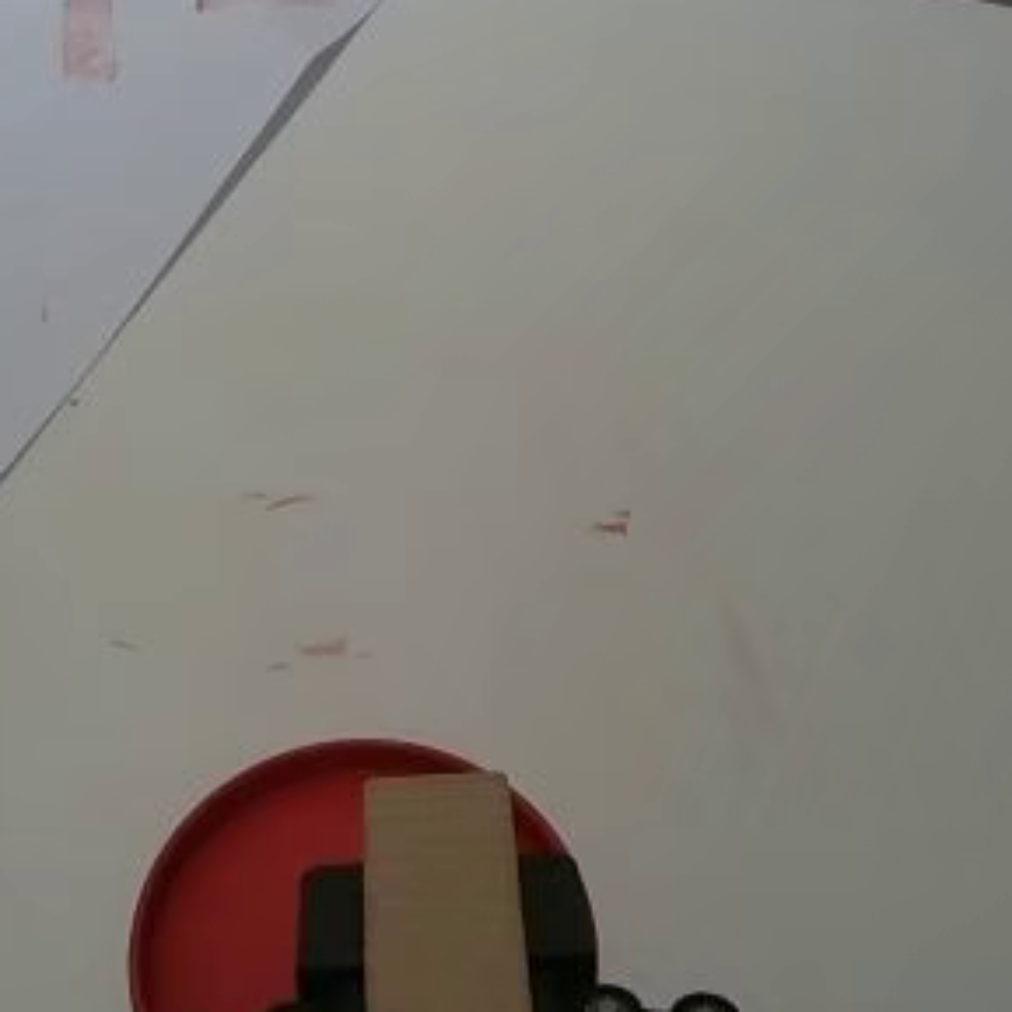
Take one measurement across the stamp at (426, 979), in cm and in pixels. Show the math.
Physical span ≈ 1.7 cm
Endpoints: (366, 985), (527, 971)
Apparent span = sqrt((527 - 366)^2 + (985 - 971)^2) = 162 px
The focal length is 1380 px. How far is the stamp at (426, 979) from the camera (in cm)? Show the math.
Depth = focal length * physical span / apparent span = 1380 * 1.7 / 162 = 14.5 cm
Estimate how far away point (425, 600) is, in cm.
24.1
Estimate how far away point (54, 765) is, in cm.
21.8
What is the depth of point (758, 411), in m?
0.273
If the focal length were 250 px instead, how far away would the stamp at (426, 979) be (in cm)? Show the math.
Depth = focal length * physical span / apparent span = 250 * 1.7 / 162 = 2.6 cm
